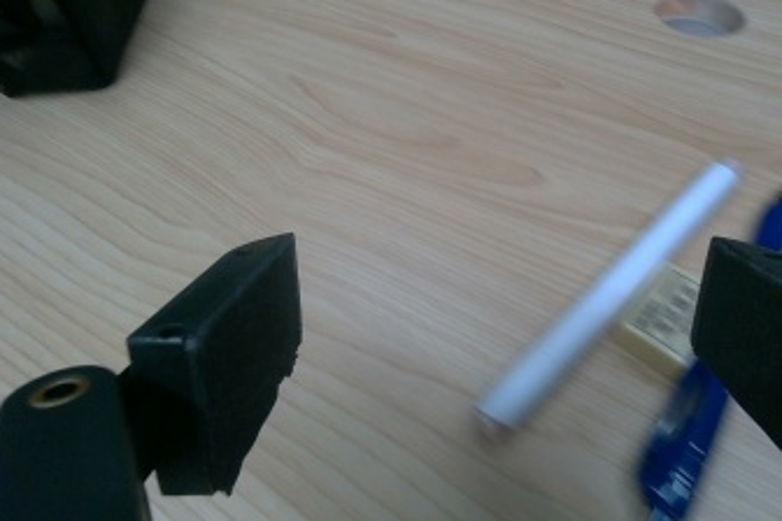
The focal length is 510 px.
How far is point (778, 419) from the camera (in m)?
0.076
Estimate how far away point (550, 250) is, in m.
0.189
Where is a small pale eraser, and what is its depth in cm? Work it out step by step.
Pixel: (650, 331)
Endpoints: (642, 359), (695, 279)
Span in pixels = sqrt((695 - 642)^2 + (359 - 279)^2) = 96 px
Real span ≈ 3.2 cm
Depth = focal length * real span / span in pixels = 510 * 3.2 / 96 = 17.0 cm
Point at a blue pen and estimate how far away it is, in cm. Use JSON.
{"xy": [678, 450], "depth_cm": 13.6}
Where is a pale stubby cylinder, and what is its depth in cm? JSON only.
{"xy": [531, 380], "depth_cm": 14.9}
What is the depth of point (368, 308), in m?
0.176
